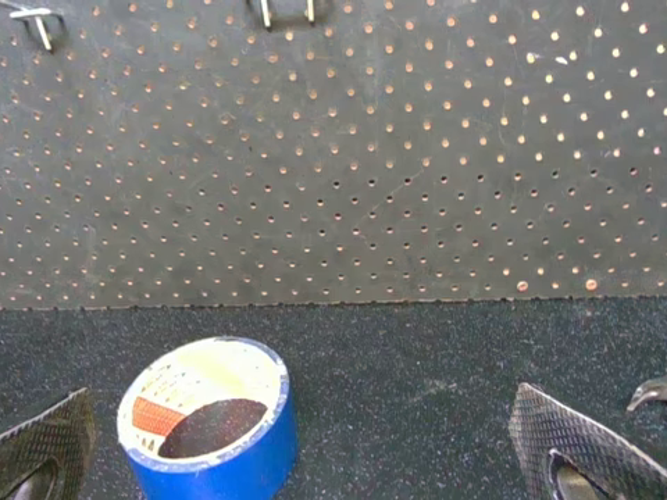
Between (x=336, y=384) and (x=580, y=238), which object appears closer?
(x=336, y=384)

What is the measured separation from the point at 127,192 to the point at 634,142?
0.358 metres

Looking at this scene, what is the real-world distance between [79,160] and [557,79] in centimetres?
33.6

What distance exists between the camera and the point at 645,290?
0.361 meters

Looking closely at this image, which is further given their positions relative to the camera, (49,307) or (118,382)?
(49,307)

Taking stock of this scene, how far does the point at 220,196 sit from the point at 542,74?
9.12 inches

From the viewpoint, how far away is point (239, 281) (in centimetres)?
37.3

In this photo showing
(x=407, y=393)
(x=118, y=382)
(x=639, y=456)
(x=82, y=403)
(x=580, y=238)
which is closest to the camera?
(x=639, y=456)

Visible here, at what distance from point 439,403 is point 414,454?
0.041m

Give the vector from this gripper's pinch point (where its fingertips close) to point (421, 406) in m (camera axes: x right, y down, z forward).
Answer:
(0.060, 0.065, 0.185)

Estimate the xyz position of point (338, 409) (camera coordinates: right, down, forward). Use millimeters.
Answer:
(3, 100, 285)

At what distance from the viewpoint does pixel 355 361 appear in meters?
0.320

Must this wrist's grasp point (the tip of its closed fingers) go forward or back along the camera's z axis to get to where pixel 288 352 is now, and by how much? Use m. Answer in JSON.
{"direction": "forward", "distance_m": 0.233}

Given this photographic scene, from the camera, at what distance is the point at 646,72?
11.44 inches

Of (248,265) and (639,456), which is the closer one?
(639,456)

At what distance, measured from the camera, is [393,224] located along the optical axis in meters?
0.344

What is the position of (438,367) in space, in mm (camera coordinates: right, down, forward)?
(70, 79, 312)

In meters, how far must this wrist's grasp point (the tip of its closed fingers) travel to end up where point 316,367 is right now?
0.224

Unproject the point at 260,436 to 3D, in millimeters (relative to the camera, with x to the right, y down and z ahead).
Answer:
(-35, 89, 214)

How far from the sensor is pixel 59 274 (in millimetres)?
378

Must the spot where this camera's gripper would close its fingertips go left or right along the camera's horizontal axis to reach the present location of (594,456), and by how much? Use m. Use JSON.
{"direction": "right", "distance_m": 0.048}

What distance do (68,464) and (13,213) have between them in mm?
351

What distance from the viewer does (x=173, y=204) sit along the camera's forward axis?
1.130 ft

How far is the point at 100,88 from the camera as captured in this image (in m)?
0.307

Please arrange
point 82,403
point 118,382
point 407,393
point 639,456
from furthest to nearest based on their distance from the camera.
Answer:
point 118,382 > point 407,393 > point 82,403 > point 639,456

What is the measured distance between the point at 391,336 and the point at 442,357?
0.132 ft

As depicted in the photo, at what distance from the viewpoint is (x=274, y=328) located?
35.5cm
